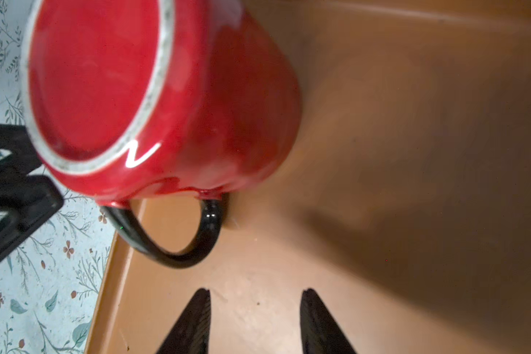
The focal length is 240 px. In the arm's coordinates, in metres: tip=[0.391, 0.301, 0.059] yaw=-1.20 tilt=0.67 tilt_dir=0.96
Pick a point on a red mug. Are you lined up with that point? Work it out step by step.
Red mug: pixel (160, 90)
Going straight down, the gripper lands at: (285, 267)
Gap right in the image ≈ -0.004 m
Gap up in the image ≈ 0.064 m
Image right, in the arm's axes = (cos(yaw), sin(yaw)) = (cos(-1.20), sin(-1.20)) = (0.362, -0.932)
Image up, in the arm's axes = (-sin(yaw), cos(yaw)) = (0.932, 0.362)
Move = gap right × image right + gap up × image up = -0.004 × (0.362, -0.932) + 0.064 × (0.932, 0.362) = (0.058, 0.027) m
Target = tip + move = (0.391, 0.301) + (0.058, 0.027) = (0.449, 0.328) m
Length of the move = √(0.058² + 0.027²) = 0.064 m
Lined up (within 0.02 m)? 0.064 ≥ 0.02, so no
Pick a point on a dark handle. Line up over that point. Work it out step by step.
Dark handle: pixel (122, 217)
Going straight down, the gripper lands at: (285, 267)
Gap right in the image ≈ -0.037 m
Gap up in the image ≈ 0.032 m
Image right, in the arm's axes = (cos(yaw), sin(yaw)) = (cos(-1.20), sin(-1.20)) = (0.362, -0.932)
Image up, in the arm's axes = (-sin(yaw), cos(yaw)) = (0.932, 0.362)
Move = gap right × image right + gap up × image up = -0.037 × (0.362, -0.932) + 0.032 × (0.932, 0.362) = (0.016, 0.046) m
Target = tip + move = (0.391, 0.301) + (0.016, 0.046) = (0.407, 0.347) m
Length of the move = √(0.016² + 0.046²) = 0.049 m
Lined up already (within 0.02 m)? 0.049 ≥ 0.02, so no
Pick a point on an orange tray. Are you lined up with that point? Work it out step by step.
Orange tray: pixel (436, 208)
Going straight down, the gripper lands at: (285, 267)
Gap right in the image ≈ 0.070 m
Gap up in the image ≈ 0.033 m
Image right, in the arm's axes = (cos(yaw), sin(yaw)) = (cos(-1.20), sin(-1.20)) = (0.362, -0.932)
Image up, in the arm's axes = (-sin(yaw), cos(yaw)) = (0.932, 0.362)
Move = gap right × image right + gap up × image up = 0.070 × (0.362, -0.932) + 0.033 × (0.932, 0.362) = (0.056, -0.053) m
Target = tip + move = (0.391, 0.301) + (0.056, -0.053) = (0.447, 0.248) m
Length of the move = √(0.056² + (-0.053)²) = 0.077 m
Lined up (within 0.02 m)? 0.077 ≥ 0.02, so no
